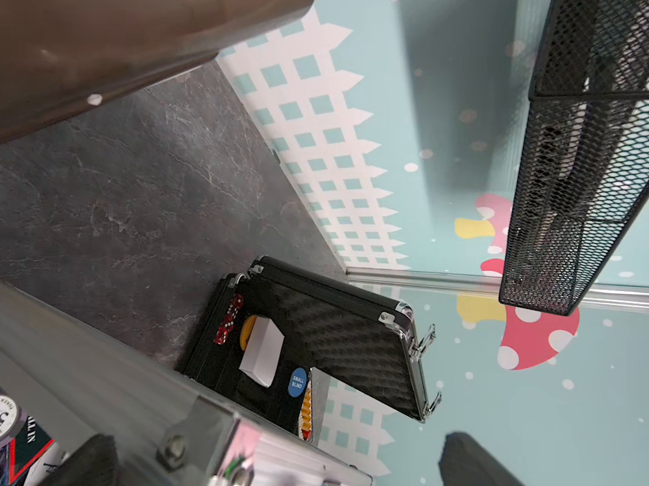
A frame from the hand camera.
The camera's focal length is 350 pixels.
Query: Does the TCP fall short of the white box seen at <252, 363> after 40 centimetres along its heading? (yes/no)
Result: No.
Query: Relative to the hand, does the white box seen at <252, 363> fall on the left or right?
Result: left
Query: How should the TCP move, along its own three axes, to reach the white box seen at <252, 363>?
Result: 3.3 centimetres to the left / 20.1 centimetres down / 25.4 centimetres forward.
